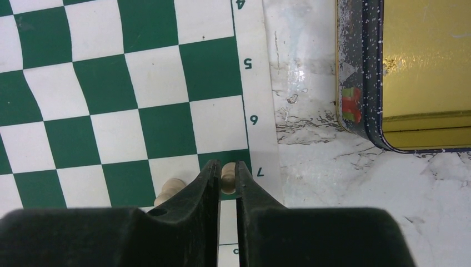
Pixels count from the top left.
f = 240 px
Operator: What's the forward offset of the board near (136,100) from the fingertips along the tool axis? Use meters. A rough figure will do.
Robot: 0.04 meters.
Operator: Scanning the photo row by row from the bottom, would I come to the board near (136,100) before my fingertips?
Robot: No.
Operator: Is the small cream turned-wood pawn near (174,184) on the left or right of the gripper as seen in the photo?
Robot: Left.
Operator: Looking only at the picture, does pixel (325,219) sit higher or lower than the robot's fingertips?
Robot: Lower.
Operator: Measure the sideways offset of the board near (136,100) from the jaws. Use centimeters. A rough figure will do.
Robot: 6 centimeters left.
